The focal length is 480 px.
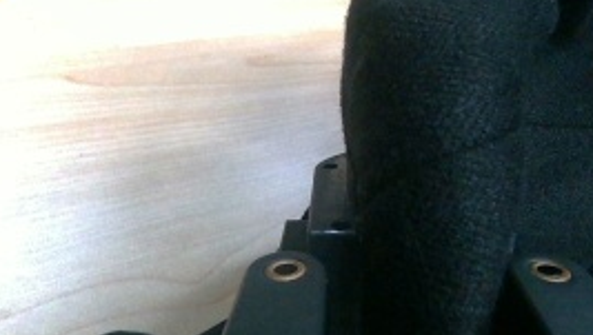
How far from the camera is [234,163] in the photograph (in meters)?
0.239

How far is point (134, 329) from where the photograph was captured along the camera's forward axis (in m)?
0.189

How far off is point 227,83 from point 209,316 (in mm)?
121

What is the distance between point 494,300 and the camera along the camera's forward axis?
0.071 metres

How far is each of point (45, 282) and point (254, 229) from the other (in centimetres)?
8.4

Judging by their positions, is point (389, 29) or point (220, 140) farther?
point (220, 140)

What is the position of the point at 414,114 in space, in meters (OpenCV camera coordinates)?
(0.019, -0.008, 0.075)

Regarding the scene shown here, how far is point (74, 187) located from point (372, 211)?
0.538 ft

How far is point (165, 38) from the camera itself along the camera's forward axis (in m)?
0.260

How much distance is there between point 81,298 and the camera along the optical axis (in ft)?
0.617

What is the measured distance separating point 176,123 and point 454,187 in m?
0.187

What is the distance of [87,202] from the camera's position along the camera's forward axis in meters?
0.206

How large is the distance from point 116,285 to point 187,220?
39 mm

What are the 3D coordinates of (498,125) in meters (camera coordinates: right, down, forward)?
(0.032, -0.007, 0.074)

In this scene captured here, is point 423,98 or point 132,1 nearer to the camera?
point 423,98

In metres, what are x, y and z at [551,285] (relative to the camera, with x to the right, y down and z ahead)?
(0.038, 0.018, 0.068)

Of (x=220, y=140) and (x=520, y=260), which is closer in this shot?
(x=520, y=260)

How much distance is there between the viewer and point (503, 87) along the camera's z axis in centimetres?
7.5

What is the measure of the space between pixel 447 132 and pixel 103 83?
200 millimetres

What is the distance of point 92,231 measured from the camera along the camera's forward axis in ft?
0.659

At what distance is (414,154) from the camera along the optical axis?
0.246ft

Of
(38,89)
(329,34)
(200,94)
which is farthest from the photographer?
(329,34)

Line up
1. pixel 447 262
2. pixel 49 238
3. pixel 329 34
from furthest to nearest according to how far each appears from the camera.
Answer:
pixel 329 34 > pixel 49 238 > pixel 447 262
